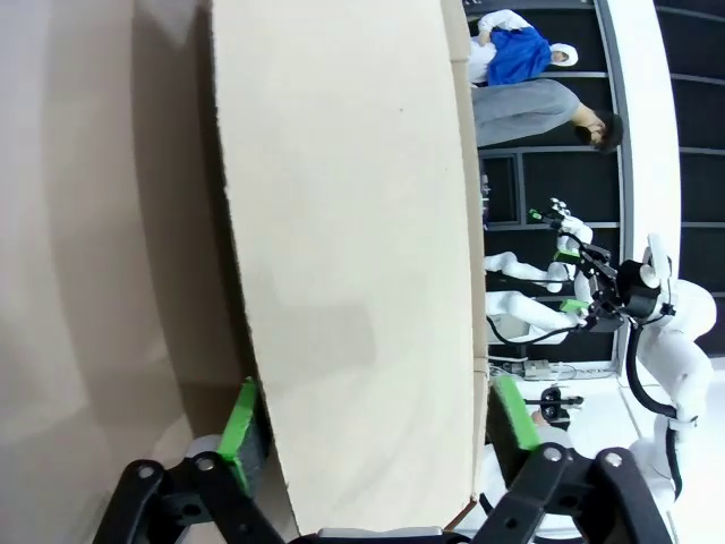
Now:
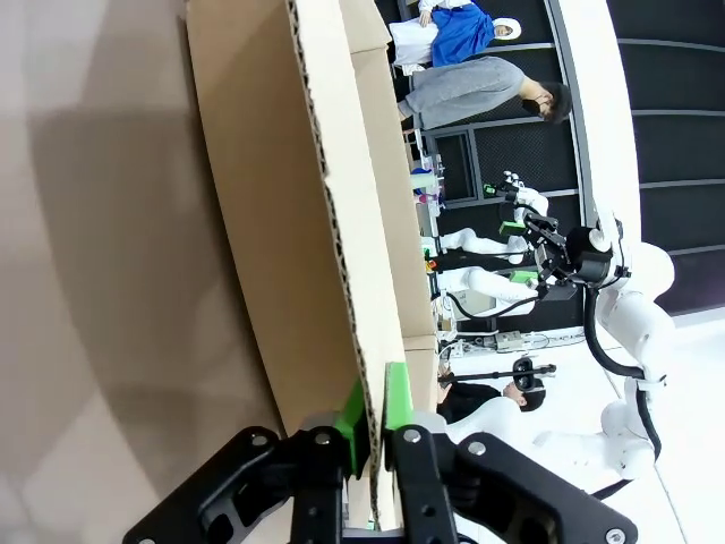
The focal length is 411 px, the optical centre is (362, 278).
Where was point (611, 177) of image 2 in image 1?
[654, 213]
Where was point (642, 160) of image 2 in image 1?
[686, 198]
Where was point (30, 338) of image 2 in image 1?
[113, 320]
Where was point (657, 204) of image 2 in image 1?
[697, 244]
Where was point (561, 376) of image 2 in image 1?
[586, 409]
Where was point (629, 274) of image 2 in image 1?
[673, 313]
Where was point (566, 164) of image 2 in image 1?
[610, 196]
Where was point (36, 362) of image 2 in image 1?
[118, 346]
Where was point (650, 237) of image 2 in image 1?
[690, 276]
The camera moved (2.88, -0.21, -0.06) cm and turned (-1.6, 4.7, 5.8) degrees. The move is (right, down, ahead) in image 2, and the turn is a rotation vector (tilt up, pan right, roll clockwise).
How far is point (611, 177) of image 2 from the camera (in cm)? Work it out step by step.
Match in image 1: (654, 213)
Lens distortion: too large to triangulate
Depth by eye ≈ 383.6 cm
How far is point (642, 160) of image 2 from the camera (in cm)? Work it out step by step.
Match in image 1: (686, 198)
Lens distortion: too large to triangulate
Depth by eye ≈ 372.2 cm
